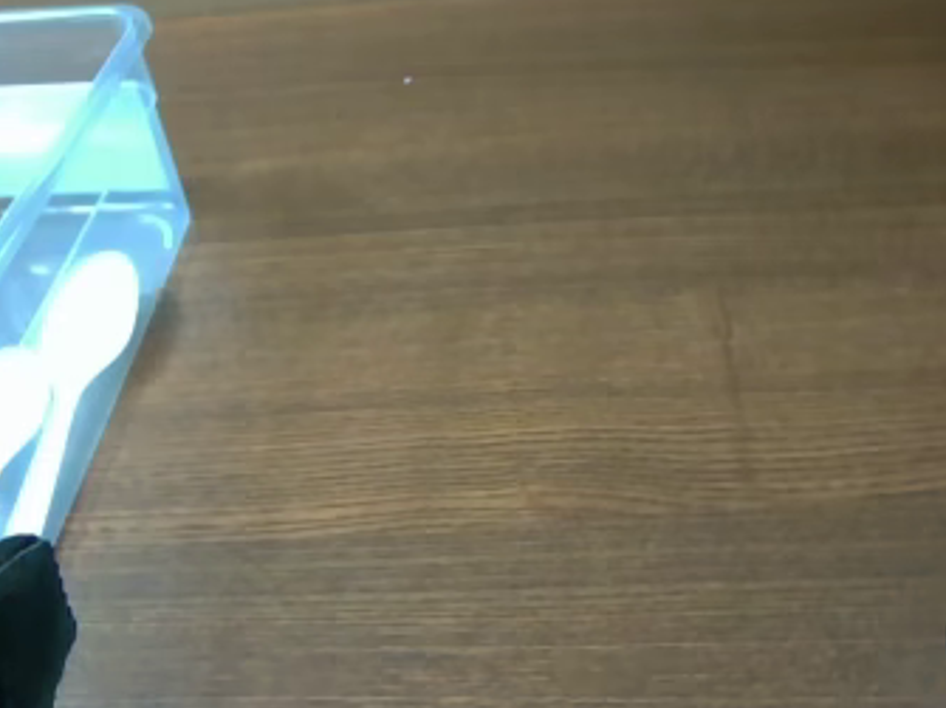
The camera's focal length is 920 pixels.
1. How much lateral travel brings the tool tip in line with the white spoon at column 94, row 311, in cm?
16.3 centimetres to the left or so.
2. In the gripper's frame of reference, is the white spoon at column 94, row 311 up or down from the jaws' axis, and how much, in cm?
Move the gripper 9.9 centimetres down.
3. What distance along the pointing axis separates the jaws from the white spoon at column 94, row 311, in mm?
Still 242 millimetres.
